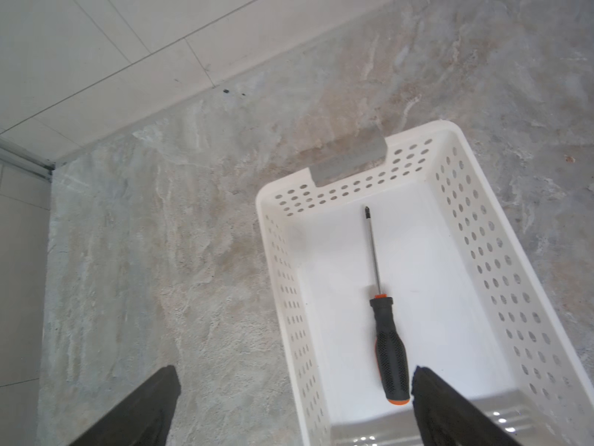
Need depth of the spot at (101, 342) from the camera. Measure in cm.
I'd estimate 35.9 centimeters.
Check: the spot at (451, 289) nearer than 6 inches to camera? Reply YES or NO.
NO
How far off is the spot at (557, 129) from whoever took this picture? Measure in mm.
The depth is 275 millimeters.
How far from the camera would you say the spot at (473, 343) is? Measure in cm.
Around 25.0 centimeters.
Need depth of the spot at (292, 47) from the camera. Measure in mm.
401 millimeters.
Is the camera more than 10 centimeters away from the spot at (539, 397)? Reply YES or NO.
YES
